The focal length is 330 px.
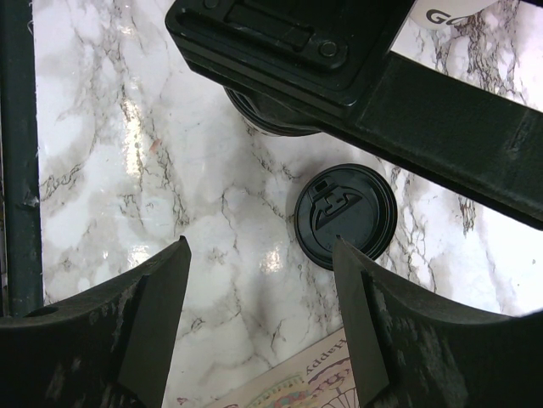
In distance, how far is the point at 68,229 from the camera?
0.890ft

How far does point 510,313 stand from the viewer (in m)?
0.329

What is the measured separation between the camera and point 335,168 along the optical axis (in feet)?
0.914

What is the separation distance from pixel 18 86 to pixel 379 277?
1.019ft

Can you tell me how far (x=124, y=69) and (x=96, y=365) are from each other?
262mm

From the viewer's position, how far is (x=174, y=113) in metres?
0.278

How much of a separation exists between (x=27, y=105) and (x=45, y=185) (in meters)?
0.066

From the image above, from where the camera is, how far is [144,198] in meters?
0.278

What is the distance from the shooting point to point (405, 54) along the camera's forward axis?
30.3 centimetres

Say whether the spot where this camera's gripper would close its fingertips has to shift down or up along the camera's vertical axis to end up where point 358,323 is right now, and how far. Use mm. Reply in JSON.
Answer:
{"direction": "down", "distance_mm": 18}

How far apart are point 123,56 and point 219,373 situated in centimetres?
28.2

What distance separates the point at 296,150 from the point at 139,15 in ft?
0.559

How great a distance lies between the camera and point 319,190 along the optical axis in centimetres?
29.0

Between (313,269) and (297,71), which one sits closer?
(297,71)

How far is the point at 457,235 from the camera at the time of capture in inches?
12.51

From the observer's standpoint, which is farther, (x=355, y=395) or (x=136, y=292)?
(x=355, y=395)

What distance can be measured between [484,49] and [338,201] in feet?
0.672

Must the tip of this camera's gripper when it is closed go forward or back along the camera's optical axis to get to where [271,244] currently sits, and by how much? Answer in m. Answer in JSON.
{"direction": "forward", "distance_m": 0.145}

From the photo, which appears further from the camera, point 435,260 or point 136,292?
point 435,260

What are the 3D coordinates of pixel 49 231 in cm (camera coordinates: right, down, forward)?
(-18.3, 2.1, 26.9)

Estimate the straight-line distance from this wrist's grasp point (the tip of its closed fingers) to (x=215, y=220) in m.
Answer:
0.145

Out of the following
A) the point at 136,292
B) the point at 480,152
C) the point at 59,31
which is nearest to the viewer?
the point at 480,152

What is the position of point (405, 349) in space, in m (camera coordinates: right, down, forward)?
(0.027, 0.030, 0.068)

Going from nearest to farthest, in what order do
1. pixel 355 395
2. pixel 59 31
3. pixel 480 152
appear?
pixel 480 152 → pixel 59 31 → pixel 355 395

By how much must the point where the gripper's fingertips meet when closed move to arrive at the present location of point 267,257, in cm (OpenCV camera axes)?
(0.1, 2.6, 14.5)

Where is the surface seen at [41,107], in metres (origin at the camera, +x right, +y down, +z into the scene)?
(-0.186, -0.079, 0.265)

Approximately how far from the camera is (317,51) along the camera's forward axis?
0.075 metres
